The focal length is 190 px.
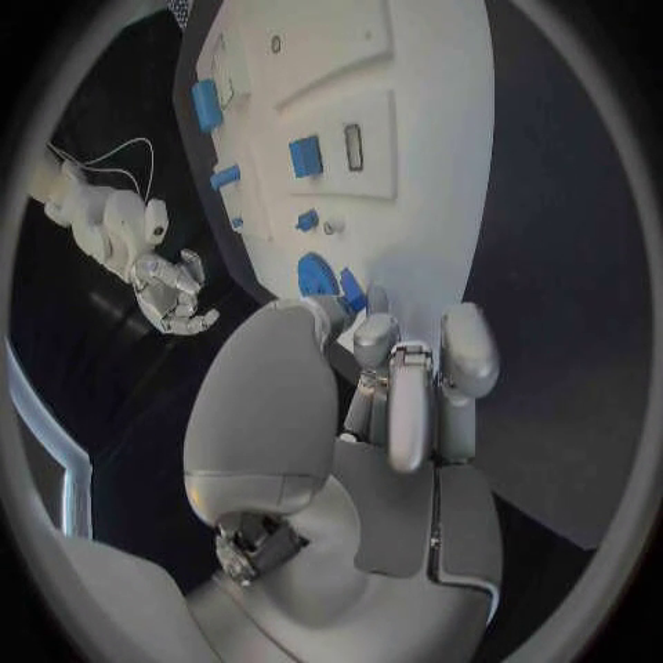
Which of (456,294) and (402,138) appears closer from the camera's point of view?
(402,138)

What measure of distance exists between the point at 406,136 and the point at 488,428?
0.742 feet

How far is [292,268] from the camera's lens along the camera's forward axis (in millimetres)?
263

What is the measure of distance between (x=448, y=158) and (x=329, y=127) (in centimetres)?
8.1

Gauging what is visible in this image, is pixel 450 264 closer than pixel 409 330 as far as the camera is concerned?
Yes

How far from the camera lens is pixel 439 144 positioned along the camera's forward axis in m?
0.07

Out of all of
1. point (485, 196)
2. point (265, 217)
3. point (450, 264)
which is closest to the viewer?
point (485, 196)

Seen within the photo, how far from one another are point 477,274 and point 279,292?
1.060ft

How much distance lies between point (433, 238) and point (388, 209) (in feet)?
0.11

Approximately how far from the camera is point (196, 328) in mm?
257

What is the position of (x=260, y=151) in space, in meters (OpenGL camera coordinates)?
(-0.082, 0.159, -0.160)

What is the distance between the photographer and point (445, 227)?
0.10 metres

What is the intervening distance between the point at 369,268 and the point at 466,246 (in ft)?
0.27

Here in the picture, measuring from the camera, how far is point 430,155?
77 millimetres

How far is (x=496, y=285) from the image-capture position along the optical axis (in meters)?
0.09

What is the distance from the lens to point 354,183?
115mm

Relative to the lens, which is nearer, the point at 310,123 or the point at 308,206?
the point at 310,123

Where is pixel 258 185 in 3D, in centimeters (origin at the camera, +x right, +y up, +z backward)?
(-9.5, 14.7, -19.8)

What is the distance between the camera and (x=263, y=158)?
0.17 m

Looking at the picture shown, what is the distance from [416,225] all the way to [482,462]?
0.815 ft

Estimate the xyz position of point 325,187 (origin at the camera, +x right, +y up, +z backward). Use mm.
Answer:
(-8, 93, -133)

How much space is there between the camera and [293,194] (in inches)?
6.63

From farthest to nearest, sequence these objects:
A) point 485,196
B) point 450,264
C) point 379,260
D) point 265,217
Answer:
point 265,217 → point 379,260 → point 450,264 → point 485,196
